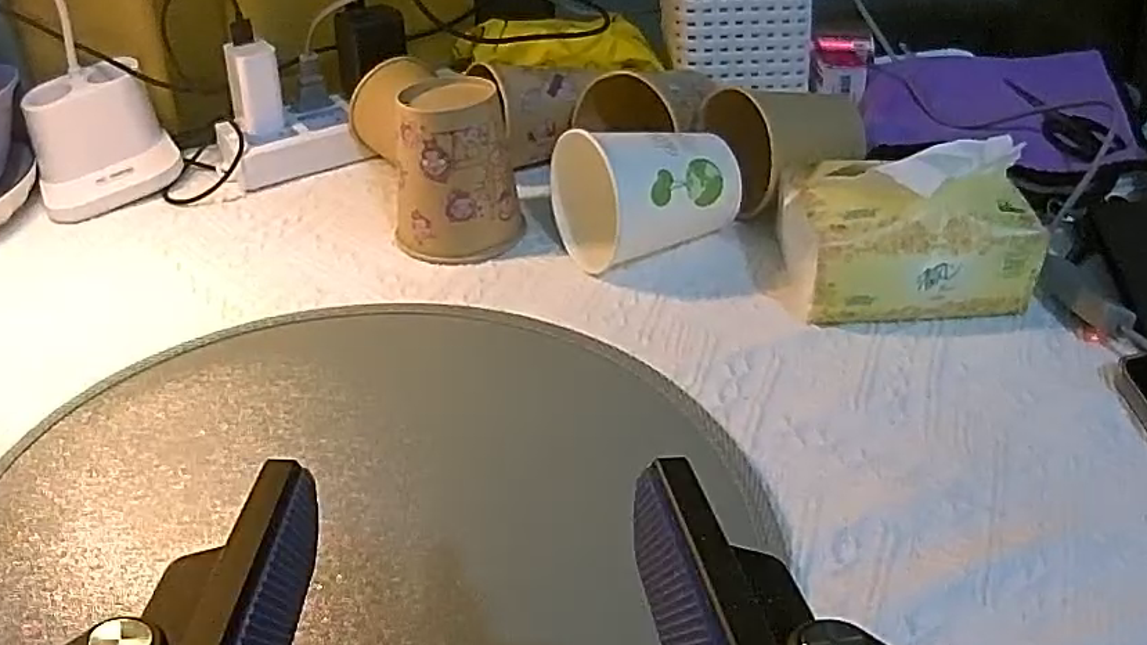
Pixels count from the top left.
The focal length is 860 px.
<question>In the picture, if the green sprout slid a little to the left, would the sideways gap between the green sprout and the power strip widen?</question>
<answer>no</answer>
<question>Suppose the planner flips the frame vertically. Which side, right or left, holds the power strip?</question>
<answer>left</answer>
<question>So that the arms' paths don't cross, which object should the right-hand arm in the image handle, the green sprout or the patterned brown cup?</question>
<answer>the green sprout</answer>
